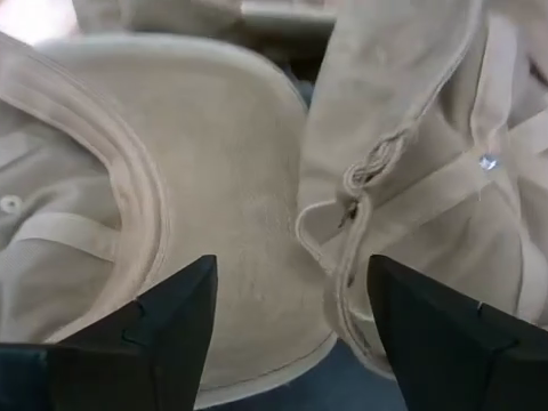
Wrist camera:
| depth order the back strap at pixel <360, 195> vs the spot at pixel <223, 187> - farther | the spot at pixel <223, 187> |
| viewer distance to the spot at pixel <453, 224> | 13.9 cm |
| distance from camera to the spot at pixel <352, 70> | 14.3 cm |
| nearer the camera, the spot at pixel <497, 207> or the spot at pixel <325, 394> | the spot at pixel <497, 207> |
